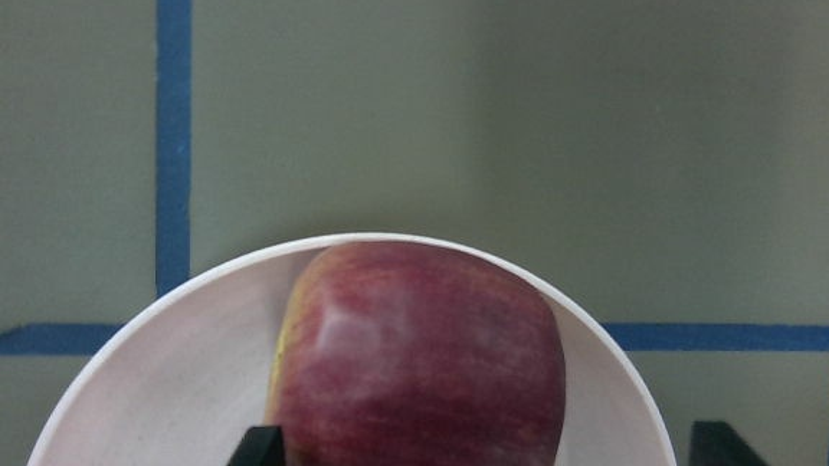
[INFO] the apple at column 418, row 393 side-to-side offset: Left 16 millimetres.
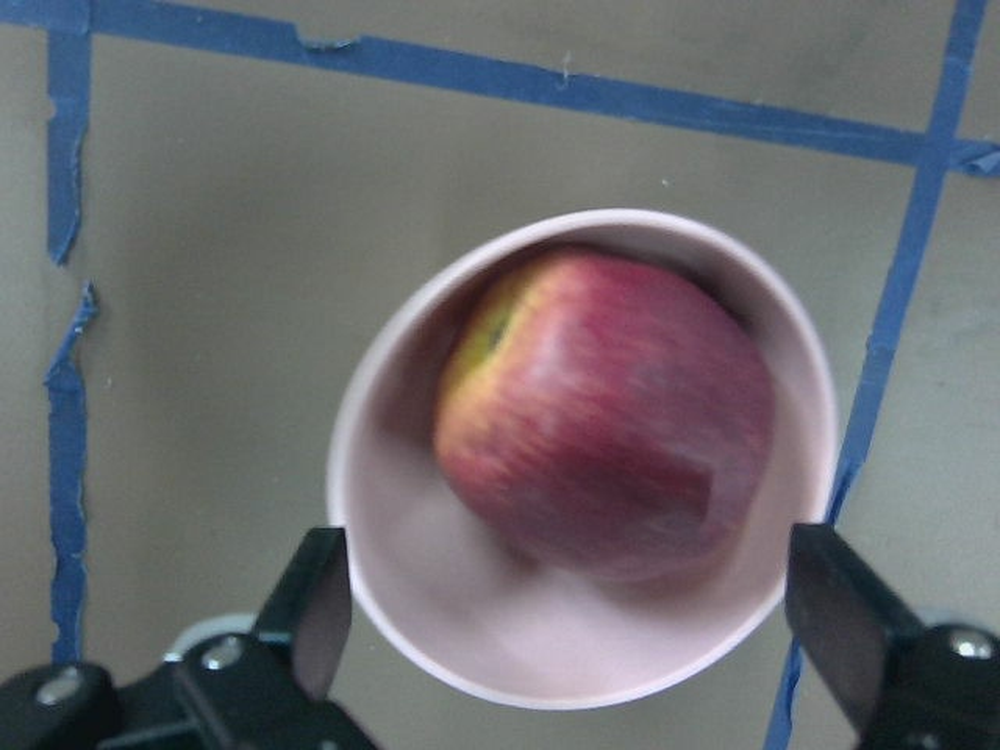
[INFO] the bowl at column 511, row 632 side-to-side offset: Left 12 millimetres.
